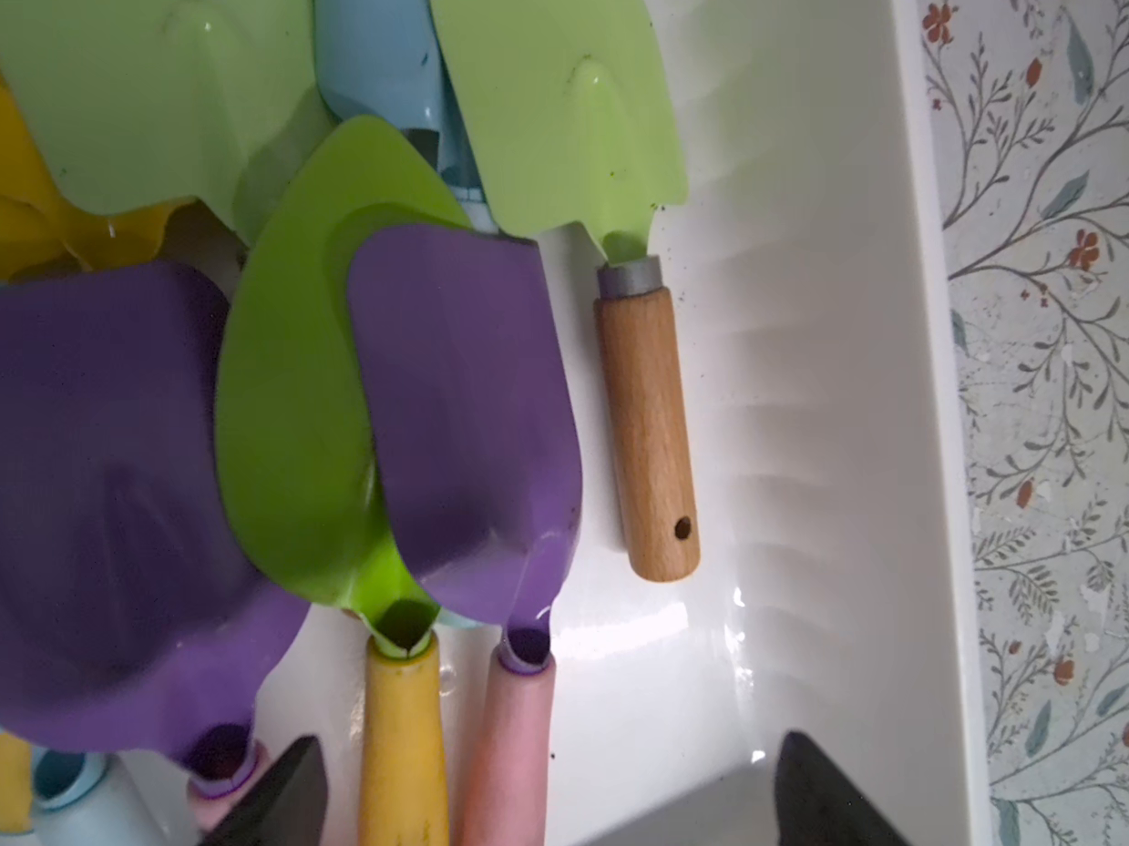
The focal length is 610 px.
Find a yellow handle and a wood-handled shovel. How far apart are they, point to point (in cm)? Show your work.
Yellow handle: pixel (401, 773), depth ≈ 14.3 cm
Wood-handled shovel: pixel (562, 92), depth ≈ 15.3 cm
Gap across the image ≈ 15.8 cm
Depth gap = 15.3 - 14.3 = 1.0 cm
Straight-line distance = sqrt(gap across the image^2 + depth gap^2) = sqrt(15.8^2 + 1.0^2) = 15.8 cm
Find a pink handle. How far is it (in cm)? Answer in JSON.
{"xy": [512, 773], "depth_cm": 15.3}
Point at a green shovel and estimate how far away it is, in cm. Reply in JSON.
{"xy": [297, 364], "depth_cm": 12.4}
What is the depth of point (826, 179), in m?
0.15
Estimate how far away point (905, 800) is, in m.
0.17
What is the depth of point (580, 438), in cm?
18.6
